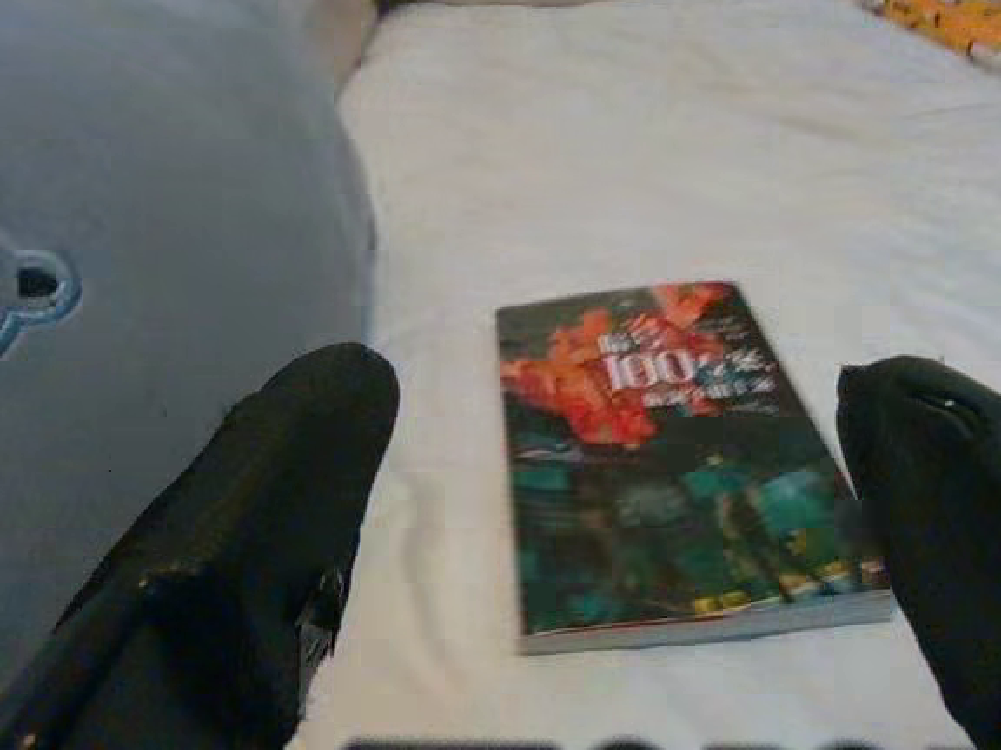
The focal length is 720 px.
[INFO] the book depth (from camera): 32.2 cm
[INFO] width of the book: 14.1 cm
